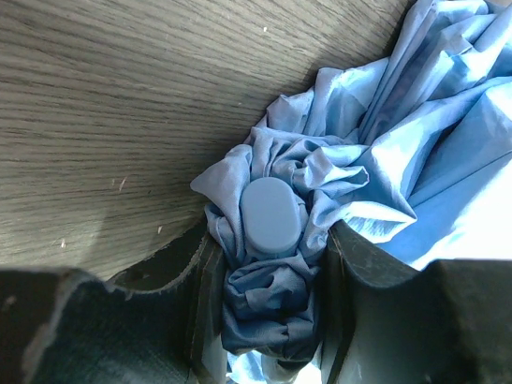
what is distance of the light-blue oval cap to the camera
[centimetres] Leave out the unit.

10.3

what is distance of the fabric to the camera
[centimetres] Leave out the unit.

14.8

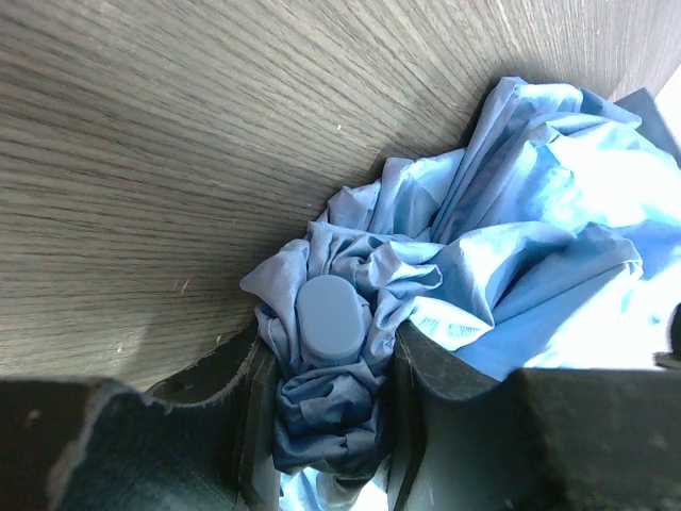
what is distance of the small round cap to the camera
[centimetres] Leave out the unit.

10.4

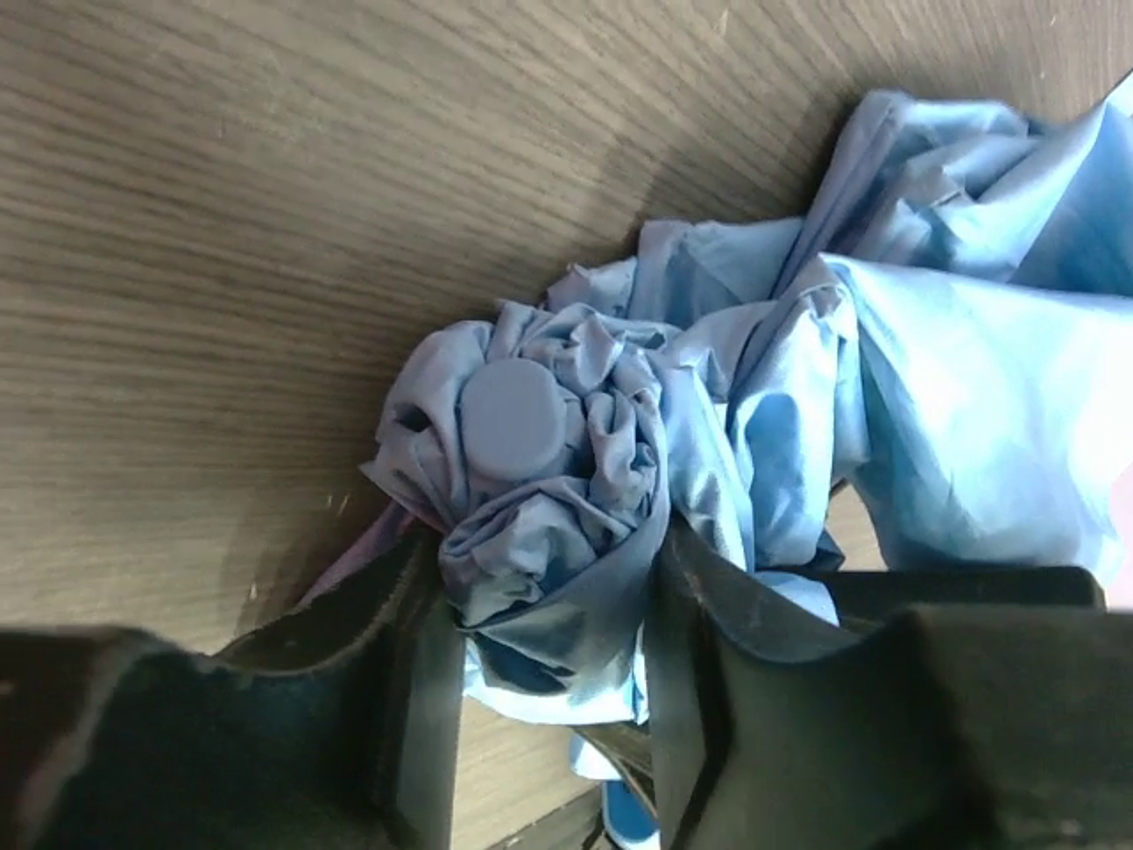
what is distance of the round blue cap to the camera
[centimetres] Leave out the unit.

11.0

